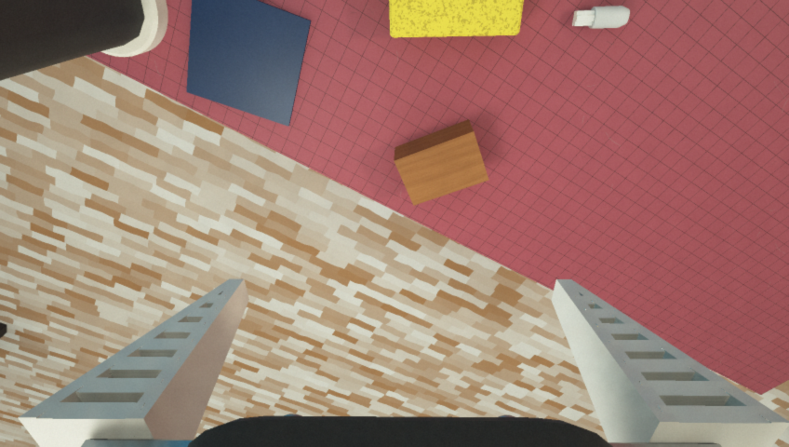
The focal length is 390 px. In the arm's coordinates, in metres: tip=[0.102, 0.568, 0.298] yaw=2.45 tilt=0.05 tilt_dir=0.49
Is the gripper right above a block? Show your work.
Block: at (440, 163)
Where the gripper would land: (405, 71)
Gap right in the picture ≈ 0.035 m
Gap up in the picture ≈ -0.080 m
Picture right, in the arm's axes = (cos(yaw), sin(yaw)) = (cos(2.45), sin(2.45)) = (-0.770, 0.638)
Picture up, in the arm's axes = (-sin(yaw), cos(yaw)) = (-0.638, -0.770)
Move = gap right · picture right + gap up · picture up = 0.035 · (-0.770, 0.638) + (-0.080) · (-0.638, -0.770) = (0.024, 0.084) m
New position = tip + move = (0.102, 0.568) + (0.024, 0.084) = (0.126, 0.652) m
Length of the move = √(0.024² + 0.084²) = 0.087 m
Lined up (within 0.02 m)? 0.087 ≥ 0.02, so no
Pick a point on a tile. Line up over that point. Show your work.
Tile: at (247, 56)
Where the gripper would land: (405, 71)
Gap right in the picture ≈ -0.151 m
Gap up in the picture ≈ 0.014 m
Picture right, in the arm's axes = (cos(yaw), sin(yaw)) = (cos(2.45), sin(2.45)) = (-0.770, 0.638)
Picture up, in the arm's axes = (-sin(yaw), cos(yaw)) = (-0.638, -0.770)
Move = gap right · picture right + gap up · picture up = -0.151 · (-0.770, 0.638) + 0.014 · (-0.638, -0.770) = (0.107, -0.107) m
New position = tip + move = (0.102, 0.568) + (0.107, -0.107) = (0.209, 0.461) m
Length of the move = √(0.107² + (-0.107)²) = 0.151 m
Lined up before the move (within 0.02 m)? 0.151 ≥ 0.02, so no
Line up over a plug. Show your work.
Plug: at (602, 17)
Where the gripper would land: (405, 71)
Gap right in the picture ≈ 0.169 m
Gap up in the picture ≈ 0.047 m
Picture right, in the arm's axes = (cos(yaw), sin(yaw)) = (cos(2.45), sin(2.45)) = (-0.770, 0.638)
Picture up, in the arm's axes = (-sin(yaw), cos(yaw)) = (-0.638, -0.770)
Move = gap right · picture right + gap up · picture up = 0.169 · (-0.770, 0.638) + 0.047 · (-0.638, -0.770) = (-0.160, 0.072) m
New position = tip + move = (0.102, 0.568) + (-0.160, 0.072) = (-0.058, 0.640) m
Length of the move = √((-0.160)² + 0.072²) = 0.175 m
Lined up before the move (within 0.02 m)? 0.175 ≥ 0.02, so no
